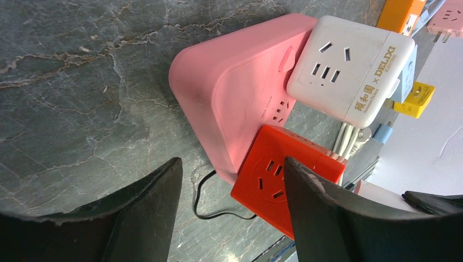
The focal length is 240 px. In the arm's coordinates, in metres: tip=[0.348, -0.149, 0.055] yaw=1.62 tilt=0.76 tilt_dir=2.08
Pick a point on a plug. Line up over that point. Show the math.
Plug: pixel (356, 54)
Spot straight below the gripper: (227, 157)
Error right in the image ≈ 0.074 m
Error up in the image ≈ 0.058 m
Image right, in the arm's axes = (cos(yaw), sin(yaw)) = (cos(1.62), sin(1.62)) = (-0.049, 0.999)
Image up, in the arm's axes = (-sin(yaw), cos(yaw)) = (-0.999, -0.049)
Move = error right · image right + error up · image up = 0.074 · (-0.049, 0.999) + 0.058 · (-0.999, -0.049) = (-0.062, 0.071) m
Goal = tip + move = (0.348, -0.149) + (-0.062, 0.071) = (0.286, -0.078) m
Distance to move = √((-0.062)² + 0.071²) = 0.094 m
Lined up already (within 0.02 m)? 0.094 ≥ 0.02, so no
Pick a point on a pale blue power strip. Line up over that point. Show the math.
Pale blue power strip: pixel (407, 73)
Spot straight below the gripper: (227, 157)
Error right in the image ≈ 0.441 m
Error up in the image ≈ -0.048 m, after correcting for the viewing angle (in raw pixels, the point is above the landing spot)
Image right, in the arm's axes = (cos(yaw), sin(yaw)) = (cos(1.62), sin(1.62)) = (-0.049, 0.999)
Image up, in the arm's axes = (-sin(yaw), cos(yaw)) = (-0.999, -0.049)
Move = error right · image right + error up · image up = 0.441 · (-0.049, 0.999) + (-0.048) · (-0.999, -0.049) = (0.026, 0.443) m
Goal = tip + move = (0.348, -0.149) + (0.026, 0.443) = (0.374, 0.294) m
Distance to move = √(0.026² + 0.443²) = 0.444 m
Lined up already (within 0.02 m)? 0.444 ≥ 0.02, so no
